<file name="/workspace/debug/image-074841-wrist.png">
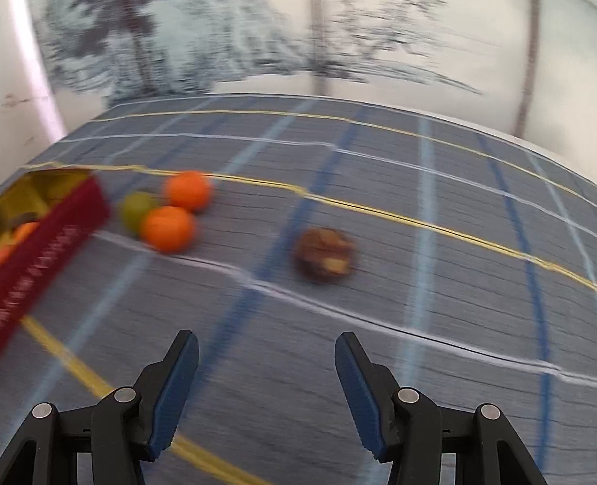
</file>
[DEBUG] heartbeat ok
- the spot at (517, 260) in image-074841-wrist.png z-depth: 212 mm
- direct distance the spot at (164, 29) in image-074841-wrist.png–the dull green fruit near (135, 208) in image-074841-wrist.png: 689 mm
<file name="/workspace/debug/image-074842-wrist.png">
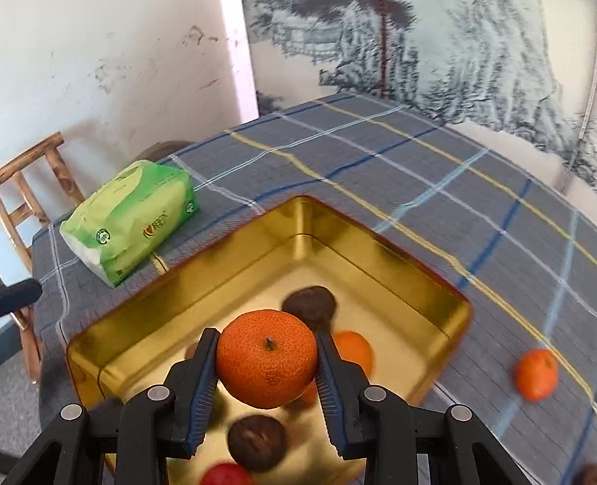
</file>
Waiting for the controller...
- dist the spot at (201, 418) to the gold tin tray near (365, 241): 186 mm
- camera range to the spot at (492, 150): 466 mm
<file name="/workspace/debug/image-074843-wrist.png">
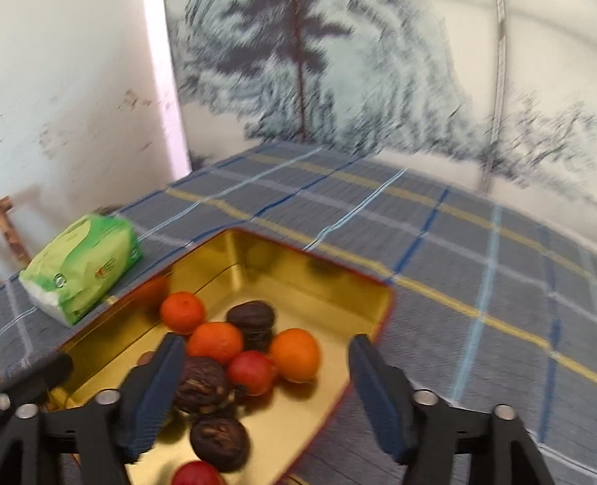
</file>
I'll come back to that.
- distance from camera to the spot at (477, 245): 363 mm
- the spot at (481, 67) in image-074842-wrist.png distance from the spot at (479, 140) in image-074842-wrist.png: 172 mm
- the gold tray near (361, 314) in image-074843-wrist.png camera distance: 256 mm
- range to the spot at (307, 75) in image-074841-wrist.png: 640 mm
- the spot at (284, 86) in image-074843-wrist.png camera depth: 736 mm
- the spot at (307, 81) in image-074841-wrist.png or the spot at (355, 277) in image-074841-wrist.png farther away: the spot at (307, 81) in image-074841-wrist.png
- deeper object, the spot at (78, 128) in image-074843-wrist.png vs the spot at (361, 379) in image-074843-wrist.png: the spot at (78, 128) in image-074843-wrist.png
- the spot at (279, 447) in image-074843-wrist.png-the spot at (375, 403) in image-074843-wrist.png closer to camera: the spot at (375, 403) in image-074843-wrist.png
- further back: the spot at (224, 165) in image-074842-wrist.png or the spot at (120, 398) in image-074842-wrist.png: the spot at (224, 165) in image-074842-wrist.png
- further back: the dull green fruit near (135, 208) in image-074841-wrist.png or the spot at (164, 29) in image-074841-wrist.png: the spot at (164, 29) in image-074841-wrist.png
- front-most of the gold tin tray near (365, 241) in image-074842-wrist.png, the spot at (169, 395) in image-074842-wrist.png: the spot at (169, 395) in image-074842-wrist.png
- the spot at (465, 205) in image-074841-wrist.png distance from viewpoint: 268 mm
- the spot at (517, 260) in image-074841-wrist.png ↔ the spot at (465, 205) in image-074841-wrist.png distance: 80 mm
